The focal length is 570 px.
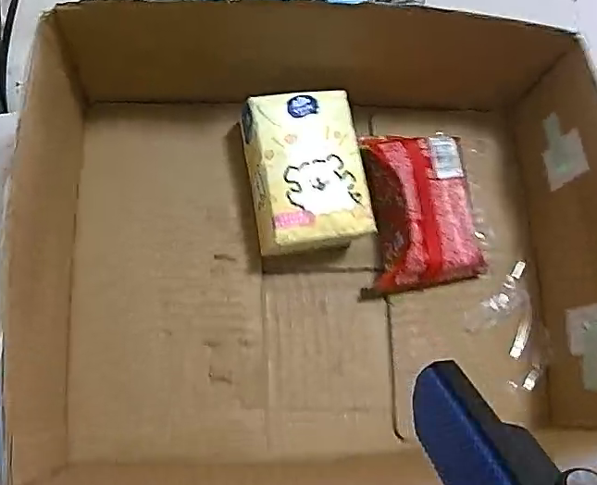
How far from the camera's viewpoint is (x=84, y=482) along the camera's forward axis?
0.787 ft

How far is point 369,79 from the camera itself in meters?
0.360

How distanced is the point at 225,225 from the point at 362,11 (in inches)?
6.04

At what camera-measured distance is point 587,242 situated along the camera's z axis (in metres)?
0.329

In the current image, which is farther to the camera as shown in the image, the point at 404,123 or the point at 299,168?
the point at 404,123

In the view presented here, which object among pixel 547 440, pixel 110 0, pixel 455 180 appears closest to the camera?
pixel 110 0

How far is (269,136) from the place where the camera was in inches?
12.84

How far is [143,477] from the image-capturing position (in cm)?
26.4

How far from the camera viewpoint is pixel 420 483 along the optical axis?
24.0cm

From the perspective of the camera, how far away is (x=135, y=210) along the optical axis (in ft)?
1.136

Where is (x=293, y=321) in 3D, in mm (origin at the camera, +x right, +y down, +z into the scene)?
(-2, 48, 347)

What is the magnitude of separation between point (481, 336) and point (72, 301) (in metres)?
0.263

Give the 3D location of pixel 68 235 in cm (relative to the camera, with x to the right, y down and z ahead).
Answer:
(-13.6, -0.3, 32.1)

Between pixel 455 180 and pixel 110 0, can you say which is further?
pixel 455 180

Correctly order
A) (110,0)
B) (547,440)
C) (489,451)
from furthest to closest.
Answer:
1. (547,440)
2. (110,0)
3. (489,451)

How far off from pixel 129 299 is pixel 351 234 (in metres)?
0.137

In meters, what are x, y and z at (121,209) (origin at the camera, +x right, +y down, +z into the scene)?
(-0.110, -0.020, 0.345)

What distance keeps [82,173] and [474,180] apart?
0.268 meters

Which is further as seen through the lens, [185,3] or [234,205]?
[234,205]

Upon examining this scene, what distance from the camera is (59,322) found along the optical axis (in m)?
0.299

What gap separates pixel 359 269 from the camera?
364 mm

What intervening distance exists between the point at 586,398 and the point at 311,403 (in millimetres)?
175

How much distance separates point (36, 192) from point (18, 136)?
1.42 inches
